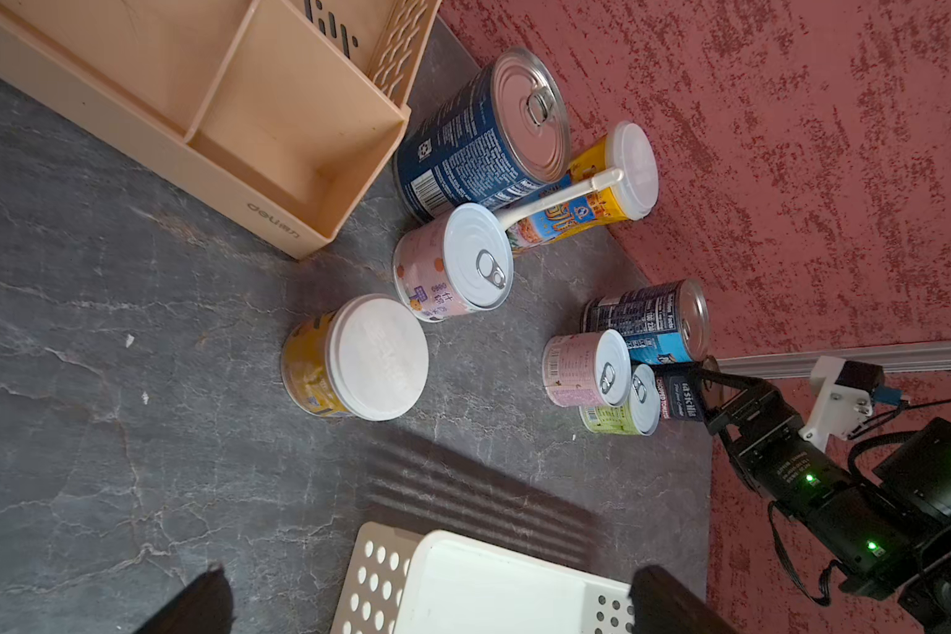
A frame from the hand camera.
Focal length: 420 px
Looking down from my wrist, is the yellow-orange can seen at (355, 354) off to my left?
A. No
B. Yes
B.
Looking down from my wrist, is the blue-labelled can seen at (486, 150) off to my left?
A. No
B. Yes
A.
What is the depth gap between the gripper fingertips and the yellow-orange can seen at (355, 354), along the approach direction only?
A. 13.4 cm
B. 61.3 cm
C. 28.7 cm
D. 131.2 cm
A.
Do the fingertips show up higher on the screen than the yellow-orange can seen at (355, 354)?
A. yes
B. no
B.
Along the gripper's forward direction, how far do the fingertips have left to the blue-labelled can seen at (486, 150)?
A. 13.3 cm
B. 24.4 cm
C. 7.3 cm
B.
